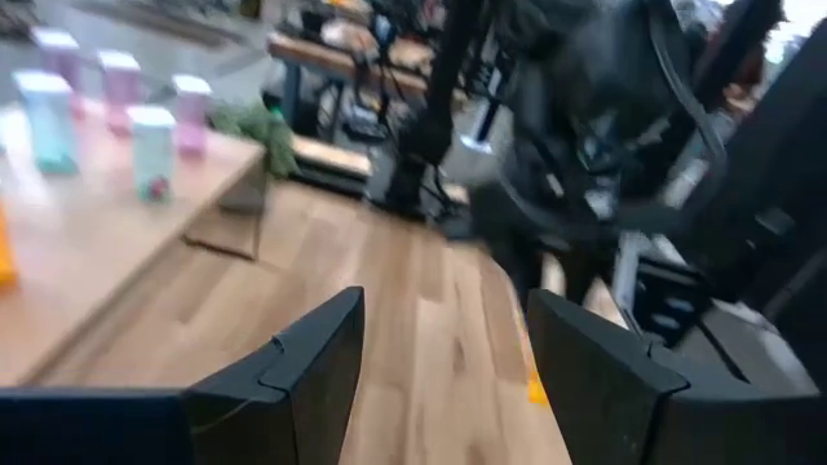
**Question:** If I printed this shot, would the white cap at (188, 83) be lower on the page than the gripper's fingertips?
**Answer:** no

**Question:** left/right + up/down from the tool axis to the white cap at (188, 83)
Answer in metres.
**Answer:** left 0.20, up 0.06

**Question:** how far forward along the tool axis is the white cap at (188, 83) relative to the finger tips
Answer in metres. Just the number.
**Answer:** 0.27

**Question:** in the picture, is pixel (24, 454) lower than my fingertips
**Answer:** yes

